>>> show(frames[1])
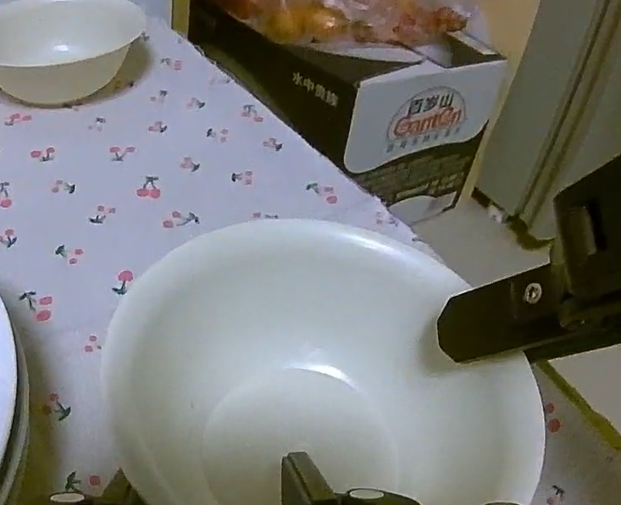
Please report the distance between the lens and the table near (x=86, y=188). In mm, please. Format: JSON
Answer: {"answer_mm": 303}
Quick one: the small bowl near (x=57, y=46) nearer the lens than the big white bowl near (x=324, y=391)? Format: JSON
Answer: {"answer": false}
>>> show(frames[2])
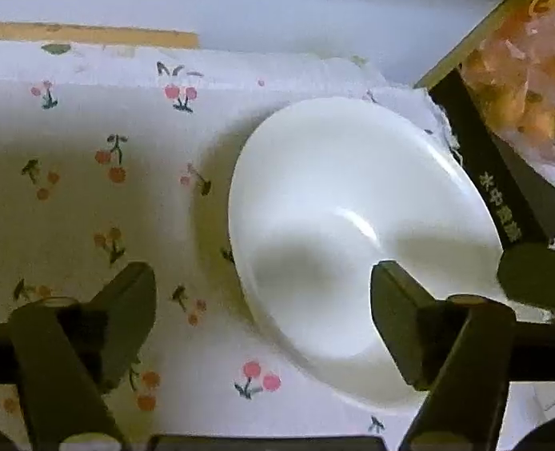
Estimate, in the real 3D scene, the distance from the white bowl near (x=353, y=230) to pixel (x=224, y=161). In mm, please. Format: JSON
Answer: {"answer_mm": 57}
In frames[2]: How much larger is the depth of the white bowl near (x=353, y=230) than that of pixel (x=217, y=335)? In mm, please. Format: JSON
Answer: {"answer_mm": 36}
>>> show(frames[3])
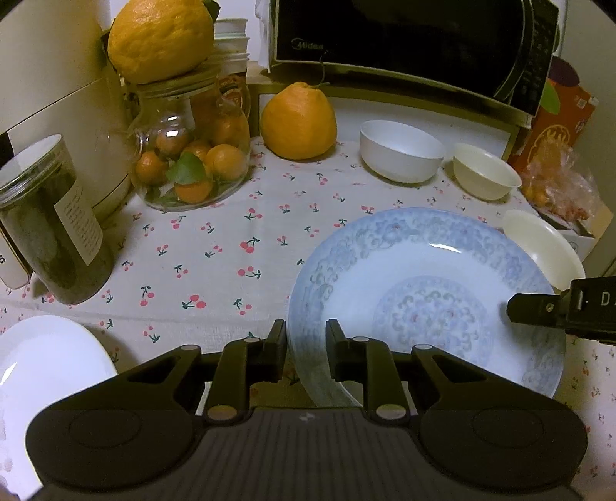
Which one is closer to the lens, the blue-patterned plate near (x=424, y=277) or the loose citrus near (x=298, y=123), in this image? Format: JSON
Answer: {"answer": "blue-patterned plate"}
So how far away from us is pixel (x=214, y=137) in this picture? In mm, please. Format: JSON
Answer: {"answer_mm": 265}
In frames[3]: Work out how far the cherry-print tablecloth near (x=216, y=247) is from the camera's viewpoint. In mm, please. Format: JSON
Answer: {"answer_mm": 226}
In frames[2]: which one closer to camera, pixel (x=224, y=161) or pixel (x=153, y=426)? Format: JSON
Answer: {"answer": "pixel (x=153, y=426)"}
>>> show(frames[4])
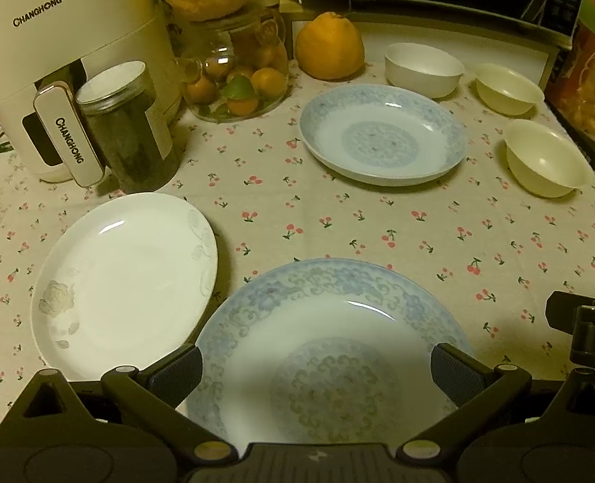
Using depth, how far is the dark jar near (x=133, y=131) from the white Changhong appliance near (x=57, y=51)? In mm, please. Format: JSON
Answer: {"answer_mm": 126}
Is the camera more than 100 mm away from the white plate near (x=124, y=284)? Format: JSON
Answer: {"answer": true}
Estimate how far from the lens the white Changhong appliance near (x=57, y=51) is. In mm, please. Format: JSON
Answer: {"answer_mm": 245}
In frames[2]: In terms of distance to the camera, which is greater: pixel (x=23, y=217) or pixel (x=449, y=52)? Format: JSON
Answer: {"answer": "pixel (x=449, y=52)"}
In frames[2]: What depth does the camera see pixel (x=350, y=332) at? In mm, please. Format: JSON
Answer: {"answer_mm": 222}
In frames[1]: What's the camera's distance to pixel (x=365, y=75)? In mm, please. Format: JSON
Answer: {"answer_mm": 605}
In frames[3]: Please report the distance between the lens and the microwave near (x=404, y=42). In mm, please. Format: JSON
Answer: {"answer_mm": 268}
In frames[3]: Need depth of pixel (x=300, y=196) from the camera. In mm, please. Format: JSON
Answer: {"answer_mm": 284}
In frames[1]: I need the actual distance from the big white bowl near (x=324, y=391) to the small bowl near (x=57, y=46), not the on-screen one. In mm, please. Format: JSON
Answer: {"answer_mm": 317}
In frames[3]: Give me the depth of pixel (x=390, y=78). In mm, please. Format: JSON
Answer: {"answer_mm": 354}
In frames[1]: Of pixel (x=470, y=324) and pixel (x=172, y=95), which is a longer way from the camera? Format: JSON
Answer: {"answer": "pixel (x=172, y=95)"}
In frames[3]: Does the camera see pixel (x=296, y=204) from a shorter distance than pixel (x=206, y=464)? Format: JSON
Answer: {"answer": false}
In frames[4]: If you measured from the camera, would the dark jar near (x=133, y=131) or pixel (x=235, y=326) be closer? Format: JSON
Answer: {"answer": "pixel (x=235, y=326)"}
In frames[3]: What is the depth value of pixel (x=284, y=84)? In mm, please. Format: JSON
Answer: {"answer_mm": 350}
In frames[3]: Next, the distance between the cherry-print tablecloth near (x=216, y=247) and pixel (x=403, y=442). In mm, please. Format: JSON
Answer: {"answer_mm": 206}
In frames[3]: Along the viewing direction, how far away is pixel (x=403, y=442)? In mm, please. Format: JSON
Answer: {"answer_mm": 49}
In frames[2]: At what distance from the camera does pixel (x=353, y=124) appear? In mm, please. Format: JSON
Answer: {"answer_mm": 218}
